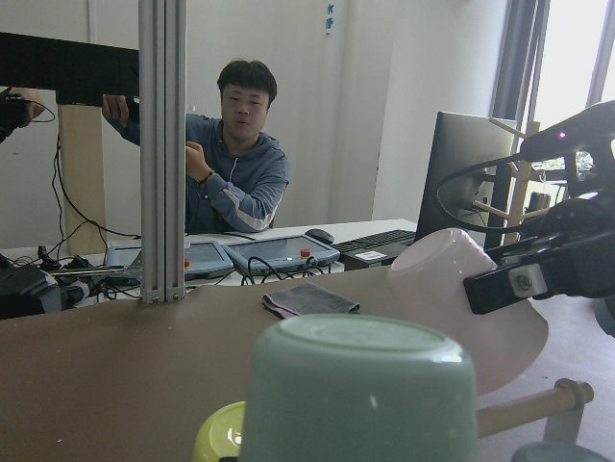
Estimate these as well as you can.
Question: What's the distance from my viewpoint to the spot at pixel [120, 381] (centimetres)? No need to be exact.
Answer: 53 cm

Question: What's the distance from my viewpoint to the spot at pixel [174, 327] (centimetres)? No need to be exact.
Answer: 66 cm

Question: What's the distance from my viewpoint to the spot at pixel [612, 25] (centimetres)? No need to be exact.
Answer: 121 cm

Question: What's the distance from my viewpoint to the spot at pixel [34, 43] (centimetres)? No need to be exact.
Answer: 104 cm

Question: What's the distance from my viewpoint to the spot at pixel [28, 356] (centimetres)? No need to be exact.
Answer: 56 cm

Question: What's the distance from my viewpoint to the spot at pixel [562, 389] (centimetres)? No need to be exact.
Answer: 27 cm

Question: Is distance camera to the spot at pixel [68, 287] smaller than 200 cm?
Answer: yes

